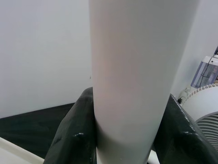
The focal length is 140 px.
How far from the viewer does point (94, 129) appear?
0.06m

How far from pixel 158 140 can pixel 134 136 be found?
0.01 meters

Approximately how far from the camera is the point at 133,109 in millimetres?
55

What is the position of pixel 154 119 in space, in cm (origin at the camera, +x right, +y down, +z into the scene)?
(1.8, 1.6, 5.8)

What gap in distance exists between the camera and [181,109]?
61 mm

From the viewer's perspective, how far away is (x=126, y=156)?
0.215 ft

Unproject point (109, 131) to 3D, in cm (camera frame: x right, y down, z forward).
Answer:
(-0.1, 2.2, 6.2)

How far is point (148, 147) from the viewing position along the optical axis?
6.6 centimetres

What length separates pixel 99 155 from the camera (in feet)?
0.23

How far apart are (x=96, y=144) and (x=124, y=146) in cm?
1.4

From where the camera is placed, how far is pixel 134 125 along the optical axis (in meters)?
0.06

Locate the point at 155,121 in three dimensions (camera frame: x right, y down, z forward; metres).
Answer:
(0.019, 0.017, 0.059)

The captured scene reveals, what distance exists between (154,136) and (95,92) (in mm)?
34

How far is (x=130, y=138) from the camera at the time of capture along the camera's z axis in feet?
0.20

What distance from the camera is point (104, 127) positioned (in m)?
0.06

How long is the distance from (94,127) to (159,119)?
2.9cm

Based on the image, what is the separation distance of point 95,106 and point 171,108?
3.4 centimetres
